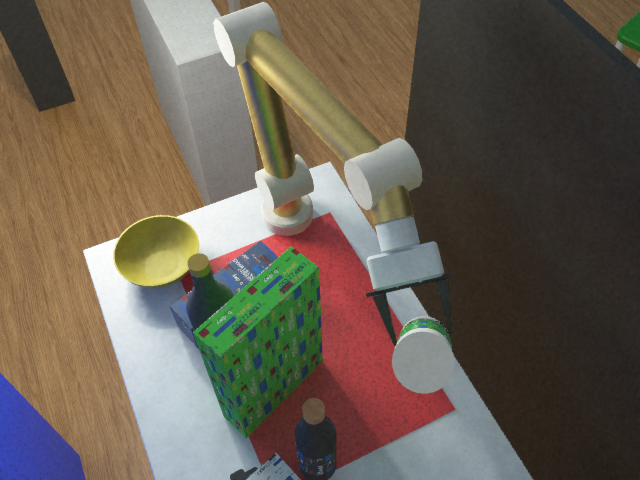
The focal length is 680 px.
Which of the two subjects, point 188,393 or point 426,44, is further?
point 426,44

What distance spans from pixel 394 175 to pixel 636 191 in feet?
1.05

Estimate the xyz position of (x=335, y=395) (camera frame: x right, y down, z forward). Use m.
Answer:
(0.026, 0.264, 1.145)

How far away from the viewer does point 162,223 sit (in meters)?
1.32

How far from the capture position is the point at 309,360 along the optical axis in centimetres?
112.5

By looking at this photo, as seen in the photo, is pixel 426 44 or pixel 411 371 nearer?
pixel 411 371

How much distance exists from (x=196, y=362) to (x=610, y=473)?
2.524 ft

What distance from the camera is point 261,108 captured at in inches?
45.41

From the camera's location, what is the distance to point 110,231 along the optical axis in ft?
8.18

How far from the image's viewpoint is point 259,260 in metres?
1.22

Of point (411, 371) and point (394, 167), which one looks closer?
point (411, 371)

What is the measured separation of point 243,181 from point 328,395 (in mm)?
1314

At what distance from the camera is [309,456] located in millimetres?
961

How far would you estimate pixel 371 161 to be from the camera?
0.95 m

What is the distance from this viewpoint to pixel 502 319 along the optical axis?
1.40 m

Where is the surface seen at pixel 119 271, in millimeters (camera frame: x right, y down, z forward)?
(-367, 58, 1236)

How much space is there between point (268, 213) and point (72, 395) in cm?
117.1
